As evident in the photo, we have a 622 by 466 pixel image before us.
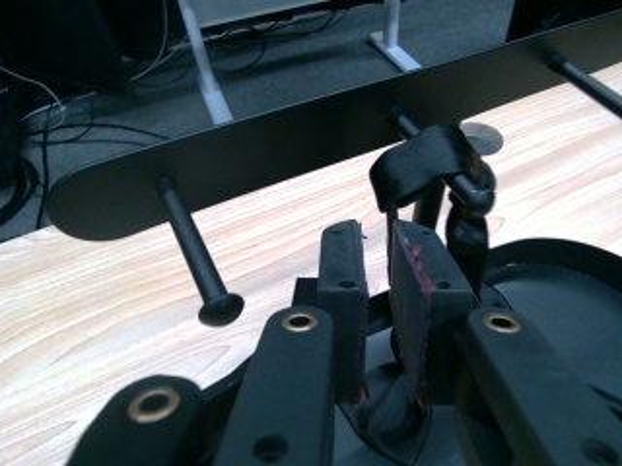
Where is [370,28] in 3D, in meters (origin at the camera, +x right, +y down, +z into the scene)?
(0.261, -0.897, 1.828)

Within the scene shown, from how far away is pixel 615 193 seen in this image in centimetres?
33.2

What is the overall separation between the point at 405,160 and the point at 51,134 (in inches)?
68.75

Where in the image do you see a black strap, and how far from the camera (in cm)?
(422, 160), 9.3 cm

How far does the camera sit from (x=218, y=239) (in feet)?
1.112

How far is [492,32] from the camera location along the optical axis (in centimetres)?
176.6

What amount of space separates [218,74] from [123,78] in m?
0.401

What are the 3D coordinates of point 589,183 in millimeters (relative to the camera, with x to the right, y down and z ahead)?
(235, -42, 341)

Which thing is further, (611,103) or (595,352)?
(595,352)

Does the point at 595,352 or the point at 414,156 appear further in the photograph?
the point at 595,352

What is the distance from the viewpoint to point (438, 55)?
5.509ft

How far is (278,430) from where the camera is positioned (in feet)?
0.162

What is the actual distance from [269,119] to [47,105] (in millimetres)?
1841

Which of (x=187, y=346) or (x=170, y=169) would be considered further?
(x=187, y=346)

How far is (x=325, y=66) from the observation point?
165.8 cm

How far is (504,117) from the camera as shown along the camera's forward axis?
0.403 meters

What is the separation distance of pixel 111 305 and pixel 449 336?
11.41 inches

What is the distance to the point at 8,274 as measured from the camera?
336 mm
